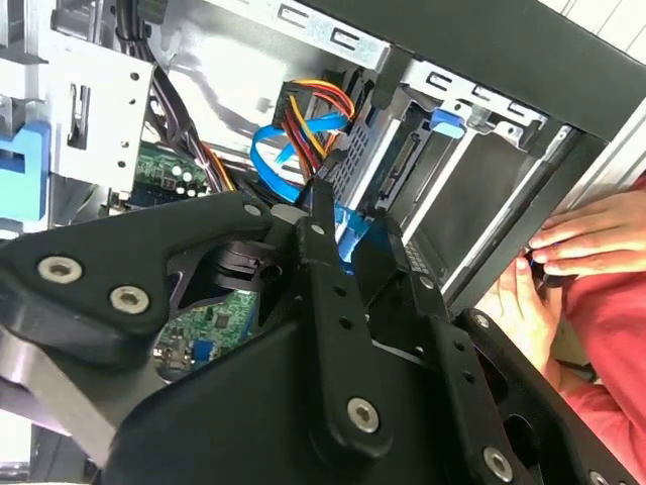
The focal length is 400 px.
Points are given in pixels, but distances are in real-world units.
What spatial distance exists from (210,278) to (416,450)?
6.3 cm

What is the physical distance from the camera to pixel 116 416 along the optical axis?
0.059 m

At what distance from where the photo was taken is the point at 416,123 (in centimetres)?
20.7

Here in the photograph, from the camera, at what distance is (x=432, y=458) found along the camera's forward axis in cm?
6.9

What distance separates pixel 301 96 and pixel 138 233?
0.471 feet

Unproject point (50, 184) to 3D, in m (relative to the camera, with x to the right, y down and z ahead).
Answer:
(-0.126, -0.026, 0.185)

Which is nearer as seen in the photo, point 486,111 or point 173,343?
point 486,111

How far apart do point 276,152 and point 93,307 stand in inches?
12.35

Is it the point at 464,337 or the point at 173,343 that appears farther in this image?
the point at 173,343

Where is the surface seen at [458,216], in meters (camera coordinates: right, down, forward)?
(0.101, -0.018, 0.293)

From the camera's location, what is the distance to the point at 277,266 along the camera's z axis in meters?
0.111

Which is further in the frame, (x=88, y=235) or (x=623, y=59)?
(x=623, y=59)

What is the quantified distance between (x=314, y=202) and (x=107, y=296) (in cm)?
8.1

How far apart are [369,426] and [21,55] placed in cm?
17.7

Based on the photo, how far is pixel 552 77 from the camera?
0.590ft

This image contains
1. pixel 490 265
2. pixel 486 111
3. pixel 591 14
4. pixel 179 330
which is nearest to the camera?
pixel 486 111

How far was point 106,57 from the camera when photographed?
15.4 cm

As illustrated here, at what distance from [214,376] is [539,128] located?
0.668 ft

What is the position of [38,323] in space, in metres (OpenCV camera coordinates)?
(-0.043, 0.013, 0.060)

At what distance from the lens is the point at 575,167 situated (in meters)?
0.212

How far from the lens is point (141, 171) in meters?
0.335

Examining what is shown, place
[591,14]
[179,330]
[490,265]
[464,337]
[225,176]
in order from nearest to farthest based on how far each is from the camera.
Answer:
1. [464,337]
2. [490,265]
3. [225,176]
4. [591,14]
5. [179,330]

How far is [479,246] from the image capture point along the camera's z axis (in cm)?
24.3
